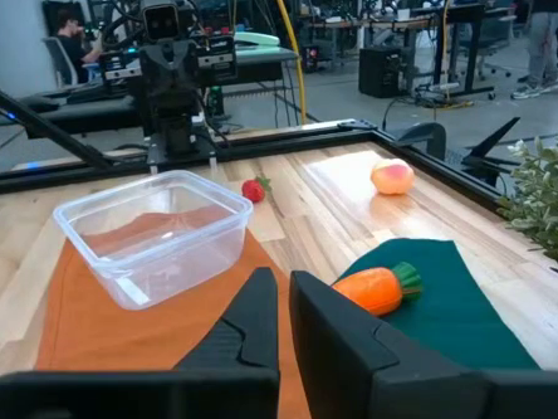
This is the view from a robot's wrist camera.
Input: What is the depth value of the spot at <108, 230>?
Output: Roughly 0.496 meters from the viewpoint.
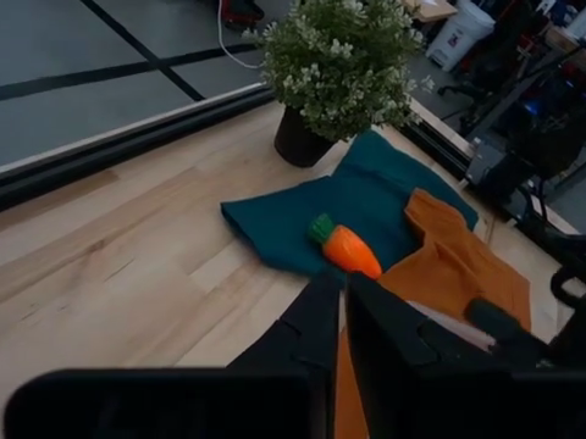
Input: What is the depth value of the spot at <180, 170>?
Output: Roughly 0.424 meters from the viewpoint.
